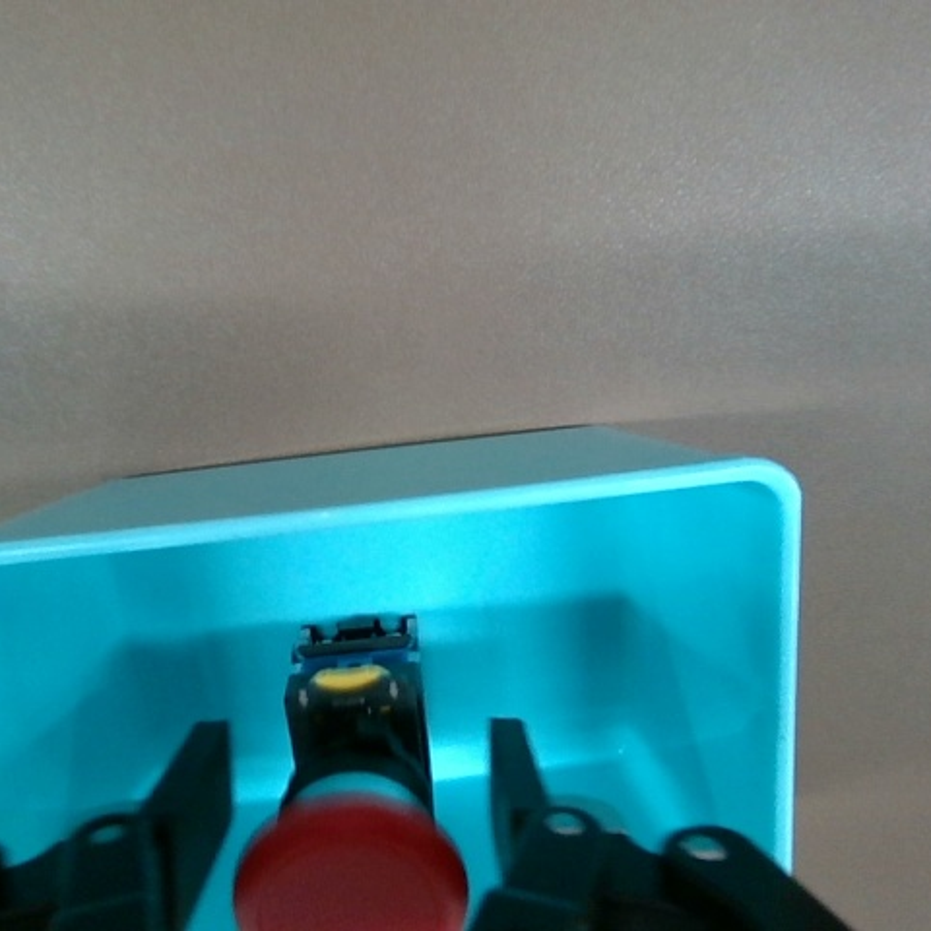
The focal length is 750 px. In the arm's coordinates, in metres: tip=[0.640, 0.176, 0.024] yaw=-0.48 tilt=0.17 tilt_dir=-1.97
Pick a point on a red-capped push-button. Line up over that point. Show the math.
Red-capped push-button: at (352, 854)
Going straight down, the gripper lands at: (365, 686)
Offset right in the picture ≈ 0.001 m
Offset up in the picture ≈ 0.019 m (as if seen from straight overhead; perspective puts the point's pixel below the landing spot)
Picture right, in the arm's axes = (cos(yaw), sin(yaw)) = (cos(-0.48), sin(-0.48)) = (0.887, -0.462)
Picture up, in the arm's axes = (-sin(yaw), cos(yaw)) = (0.462, 0.887)
Move = offset right × picture right + offset up × picture up = 0.001 × (0.887, -0.462) + 0.019 × (0.462, 0.887) = (0.010, 0.016) m
Target = tip + move = (0.640, 0.176) + (0.010, 0.016) = (0.650, 0.192) m
Distance to move = √(0.010² + 0.016²) = 0.019 m
Already lined up (within 0.02 m)? 0.019 < 0.02, so yes
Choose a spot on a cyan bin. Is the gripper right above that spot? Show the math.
Cyan bin: at (712, 604)
Going straight down, the gripper lands at: (365, 686)
Offset right in the picture ≈ 0.067 m
Offset up in the picture ≈ 0.042 m
Picture right, in the arm's axes = (cos(yaw), sin(yaw)) = (cos(-0.48), sin(-0.48)) = (0.887, -0.462)
Picture up, in the arm's axes = (-sin(yaw), cos(yaw)) = (0.462, 0.887)
Move = offset right × picture right + offset up × picture up = 0.067 × (0.887, -0.462) + 0.042 × (0.462, 0.887) = (0.079, 0.006) m
Target = tip + move = (0.640, 0.176) + (0.079, 0.006) = (0.719, 0.182) m
Distance to move = √(0.079² + 0.006²) = 0.079 m
Lined up (within 0.02 m)? 0.079 ≥ 0.02, so no
